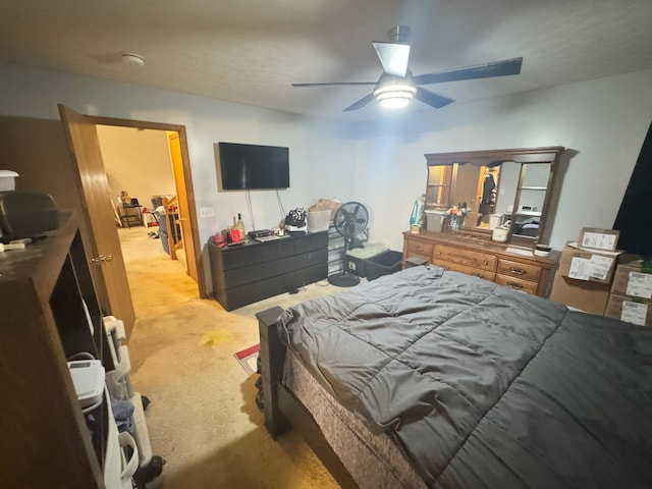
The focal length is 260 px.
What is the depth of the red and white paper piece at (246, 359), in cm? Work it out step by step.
Edges: (250, 346), (250, 375)
True size ≈ 24.2 cm
Size in pixels = 375 - 346 = 29 px
Depth = focal length · true size / size in pixels = 260 · 24.2 / 29 = 217.0 cm
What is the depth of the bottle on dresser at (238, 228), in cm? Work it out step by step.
Edges: (236, 214), (244, 239)
True size ≈ 30.5 cm
Size in pixels = √((244 - 236)² + (239 - 214)²) = 26 px
Depth = focal length · true size / size in pixels = 260 · 30.5 / 26 = 305.0 cm
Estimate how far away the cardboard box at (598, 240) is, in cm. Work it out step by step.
Edges: (578, 237), (618, 241)
True size ≈ 31.7 cm
Size in pixels = √((618 - 578)² + (241 - 237)²) = 40 px
Depth = focal length · true size / size in pixels = 260 · 31.7 / 40 = 206.1 cm
